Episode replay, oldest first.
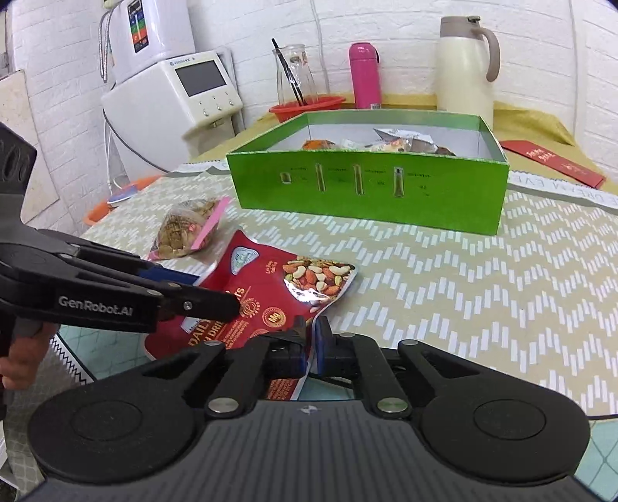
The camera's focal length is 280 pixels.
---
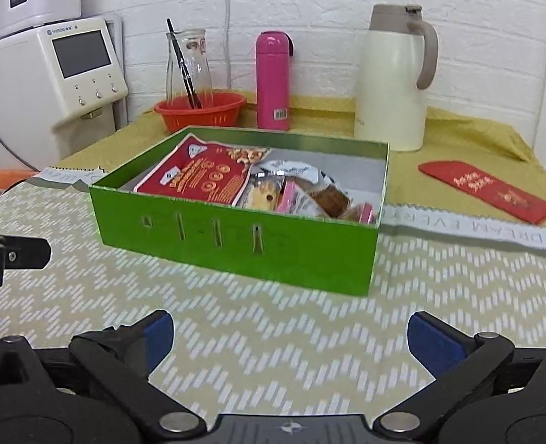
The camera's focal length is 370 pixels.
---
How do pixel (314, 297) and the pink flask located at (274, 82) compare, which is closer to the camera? pixel (314, 297)
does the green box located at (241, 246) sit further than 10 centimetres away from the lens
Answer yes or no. yes
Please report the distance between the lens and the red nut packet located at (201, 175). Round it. 38 centimetres
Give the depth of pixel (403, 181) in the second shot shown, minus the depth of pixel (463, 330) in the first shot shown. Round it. 36 centimetres
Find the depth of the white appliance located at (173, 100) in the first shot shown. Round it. 61 centimetres
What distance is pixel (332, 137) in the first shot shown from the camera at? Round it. 44 centimetres
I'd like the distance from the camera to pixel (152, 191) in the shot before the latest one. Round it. 46 centimetres
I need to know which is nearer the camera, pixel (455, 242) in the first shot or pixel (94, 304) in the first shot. pixel (94, 304) in the first shot
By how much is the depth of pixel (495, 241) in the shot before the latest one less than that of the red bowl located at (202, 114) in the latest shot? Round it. 43 centimetres
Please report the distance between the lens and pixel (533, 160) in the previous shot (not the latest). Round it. 35 centimetres
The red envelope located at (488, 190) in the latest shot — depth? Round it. 47 centimetres
